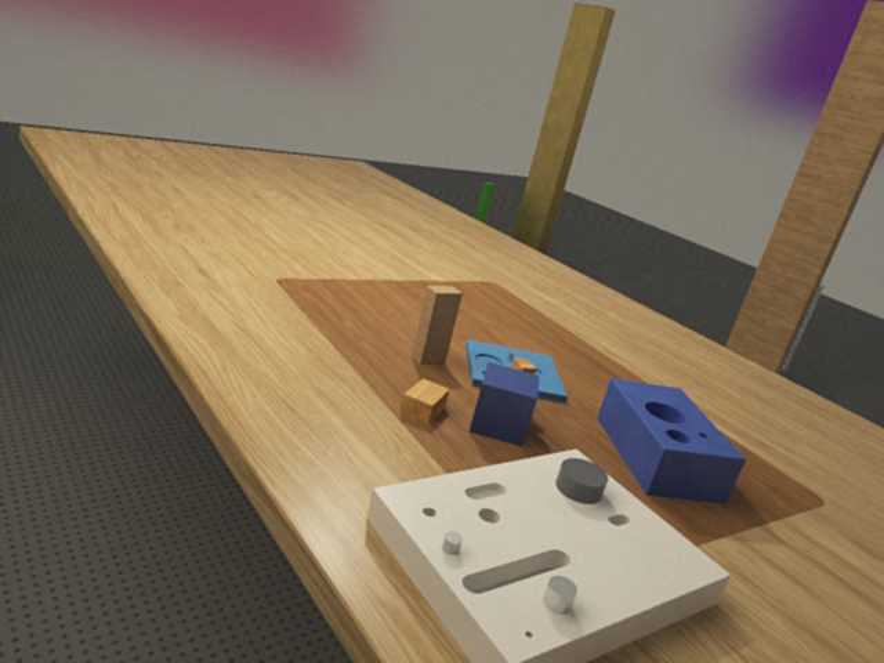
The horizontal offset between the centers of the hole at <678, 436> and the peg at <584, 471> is 5.2 inches.
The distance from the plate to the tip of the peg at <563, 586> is 0.6 inches.
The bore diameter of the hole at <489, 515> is 0.7 inches.
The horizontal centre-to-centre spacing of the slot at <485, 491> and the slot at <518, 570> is 3.3 inches.
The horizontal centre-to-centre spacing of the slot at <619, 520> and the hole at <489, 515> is 4.2 inches.
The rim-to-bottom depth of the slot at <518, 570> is 0.6 inches.
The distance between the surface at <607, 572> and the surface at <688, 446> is 7.6 inches.
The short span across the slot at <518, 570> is 0.6 inches.
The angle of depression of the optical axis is 22°.
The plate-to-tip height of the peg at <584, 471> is 0.7 inches.
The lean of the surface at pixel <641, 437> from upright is 0°.
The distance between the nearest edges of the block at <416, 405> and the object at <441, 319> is 2.9 inches.
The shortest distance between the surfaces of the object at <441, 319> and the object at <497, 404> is 3.7 inches.
